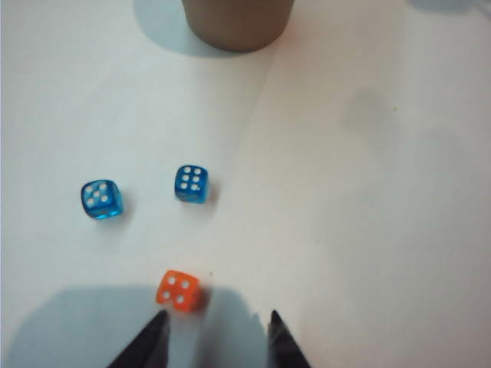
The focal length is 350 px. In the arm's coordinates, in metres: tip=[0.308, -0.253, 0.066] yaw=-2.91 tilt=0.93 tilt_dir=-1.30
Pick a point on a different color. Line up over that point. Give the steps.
Different color: at (179, 290)
Where the gripper would land: (229, 328)
Error right in the image ≈ -0.016 m
Error up in the image ≈ 0.011 m
Image right, in the arm's axes = (cos(yaw), sin(yaw)) = (cos(-2.91), sin(-2.91)) = (-0.973, -0.230)
Image up, in the arm's axes = (-sin(yaw), cos(yaw)) = (0.230, -0.973)
Move = error right × image right + error up × image up = -0.016 × (-0.973, -0.230) + 0.011 × (0.230, -0.973) = (0.018, -0.007) m
Goal = tip + move = (0.308, -0.253) + (0.018, -0.007) = (0.326, -0.260) m
Distance to move = √(0.018² + (-0.007)²) = 0.019 m
Lined up already (within 0.02 m)? 0.019 < 0.02, so yes
